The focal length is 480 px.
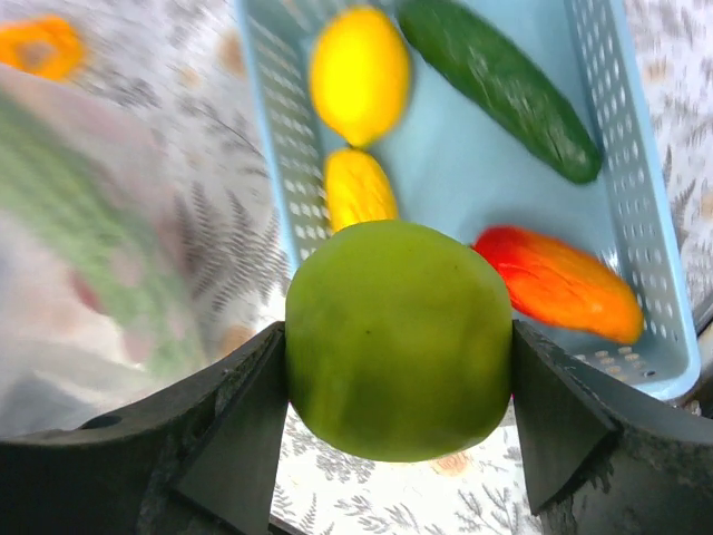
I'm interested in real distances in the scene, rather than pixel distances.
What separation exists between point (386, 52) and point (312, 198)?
4.16 inches

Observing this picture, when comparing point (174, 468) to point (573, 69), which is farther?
point (573, 69)

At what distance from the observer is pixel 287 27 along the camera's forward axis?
0.344 meters

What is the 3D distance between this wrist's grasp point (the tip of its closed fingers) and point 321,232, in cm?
19.3

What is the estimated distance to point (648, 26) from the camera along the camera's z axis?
0.302 m

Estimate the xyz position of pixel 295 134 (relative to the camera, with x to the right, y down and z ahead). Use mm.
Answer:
(-40, -90, 332)

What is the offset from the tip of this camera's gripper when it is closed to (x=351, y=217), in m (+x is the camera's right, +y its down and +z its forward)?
(-0.016, -0.052, 0.168)

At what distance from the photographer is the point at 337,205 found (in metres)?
0.320

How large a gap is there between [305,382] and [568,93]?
0.293 metres

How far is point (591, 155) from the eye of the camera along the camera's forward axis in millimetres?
293

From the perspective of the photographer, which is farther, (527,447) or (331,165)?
(331,165)

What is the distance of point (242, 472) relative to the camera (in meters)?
0.099

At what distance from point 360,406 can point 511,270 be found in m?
0.200

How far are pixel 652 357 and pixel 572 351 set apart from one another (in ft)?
0.210

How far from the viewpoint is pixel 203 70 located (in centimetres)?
40.1

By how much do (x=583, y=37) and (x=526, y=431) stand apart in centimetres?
27.4

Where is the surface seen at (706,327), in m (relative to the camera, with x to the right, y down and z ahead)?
(0.232, 0.039, 0.295)

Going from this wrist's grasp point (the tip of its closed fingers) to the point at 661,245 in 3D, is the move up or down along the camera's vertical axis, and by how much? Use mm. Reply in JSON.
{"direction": "up", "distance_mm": 32}

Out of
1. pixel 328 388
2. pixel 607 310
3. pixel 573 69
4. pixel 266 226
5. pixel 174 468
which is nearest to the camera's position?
pixel 174 468

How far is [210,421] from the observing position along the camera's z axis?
0.277ft

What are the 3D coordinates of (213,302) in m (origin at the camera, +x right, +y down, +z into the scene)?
(-0.116, 0.029, 0.409)

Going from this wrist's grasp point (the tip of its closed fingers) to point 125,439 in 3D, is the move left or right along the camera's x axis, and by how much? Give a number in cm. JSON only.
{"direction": "left", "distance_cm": 4.3}

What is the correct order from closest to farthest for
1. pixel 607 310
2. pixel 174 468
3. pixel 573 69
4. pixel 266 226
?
1. pixel 174 468
2. pixel 607 310
3. pixel 573 69
4. pixel 266 226

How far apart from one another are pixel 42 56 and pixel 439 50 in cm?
34.9

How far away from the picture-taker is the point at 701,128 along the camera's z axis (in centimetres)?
29.6

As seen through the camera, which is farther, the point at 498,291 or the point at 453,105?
the point at 453,105

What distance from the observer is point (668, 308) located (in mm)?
249
